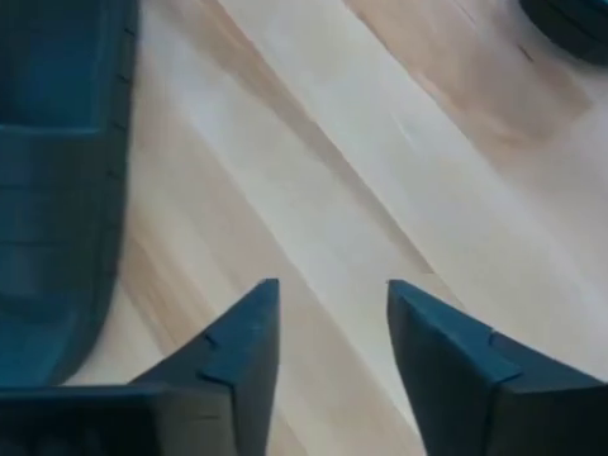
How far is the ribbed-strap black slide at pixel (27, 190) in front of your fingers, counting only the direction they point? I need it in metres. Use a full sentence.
The axial distance from the jaws to the ribbed-strap black slide at pixel (27, 190) is 0.052 metres.

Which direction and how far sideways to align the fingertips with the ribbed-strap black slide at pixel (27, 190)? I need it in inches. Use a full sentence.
Laterally, the ribbed-strap black slide at pixel (27, 190) lies away from the gripper tips by 4.5 inches to the left.

